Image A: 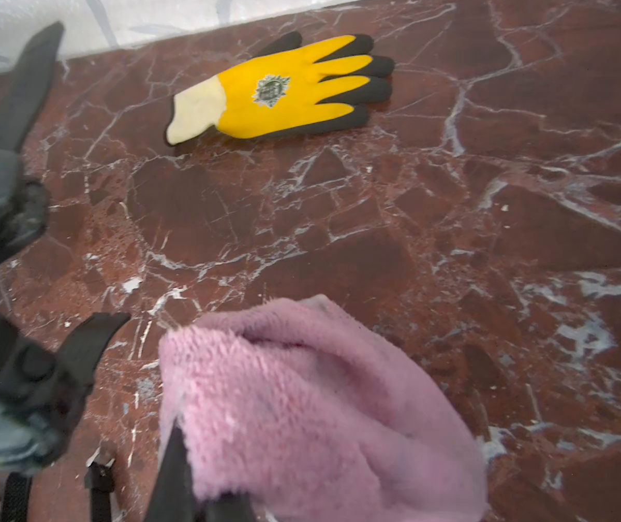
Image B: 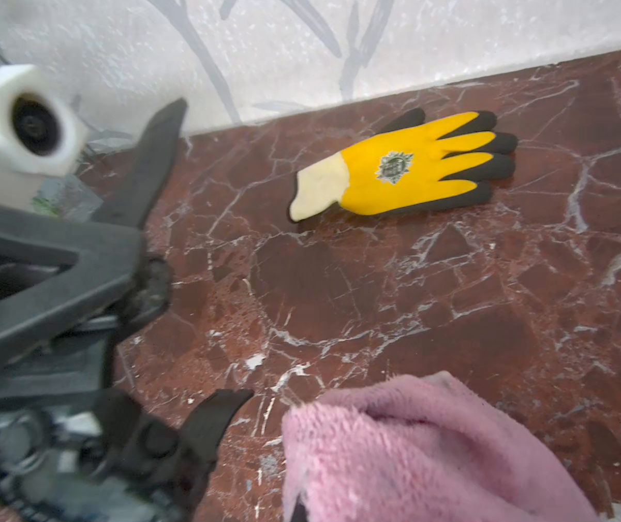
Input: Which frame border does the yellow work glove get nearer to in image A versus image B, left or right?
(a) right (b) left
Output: b
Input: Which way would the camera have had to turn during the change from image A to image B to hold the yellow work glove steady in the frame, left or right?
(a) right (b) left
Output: a
